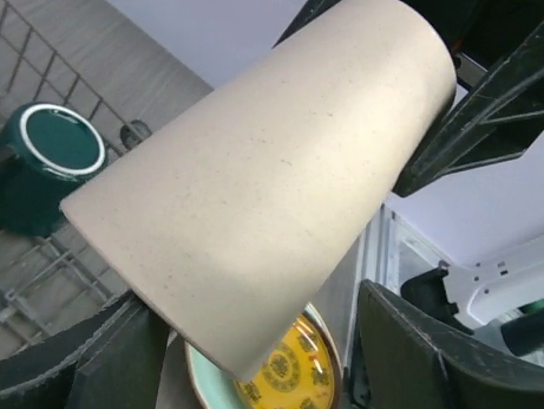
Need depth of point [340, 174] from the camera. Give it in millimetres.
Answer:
Somewhere near 135 mm.
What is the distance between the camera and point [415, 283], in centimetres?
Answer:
Looks like 55.9 cm.
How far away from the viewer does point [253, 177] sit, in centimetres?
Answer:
The depth is 12.4 cm.
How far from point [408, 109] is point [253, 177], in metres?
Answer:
About 0.062 m, straight-line.
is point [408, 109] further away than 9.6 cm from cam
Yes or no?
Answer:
Yes.
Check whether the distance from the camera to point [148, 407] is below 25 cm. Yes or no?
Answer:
Yes.
